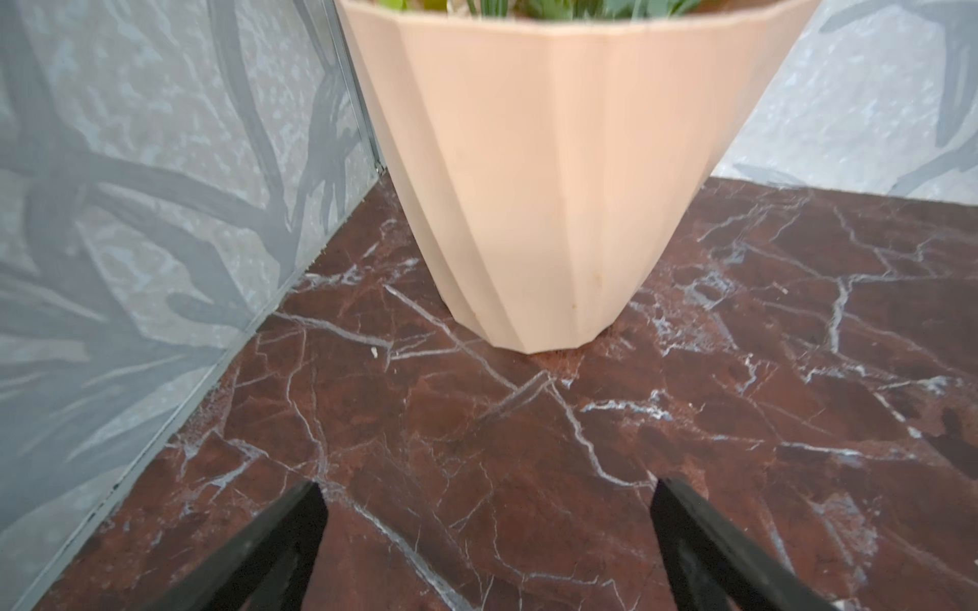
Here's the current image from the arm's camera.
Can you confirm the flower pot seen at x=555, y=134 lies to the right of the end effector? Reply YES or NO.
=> YES.
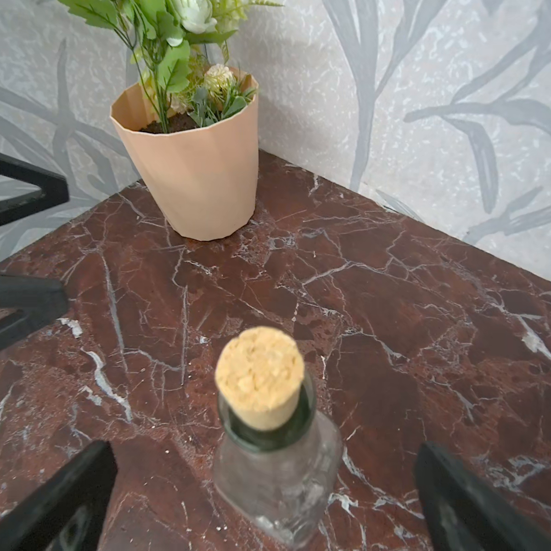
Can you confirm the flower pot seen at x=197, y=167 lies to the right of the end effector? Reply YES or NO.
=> NO.
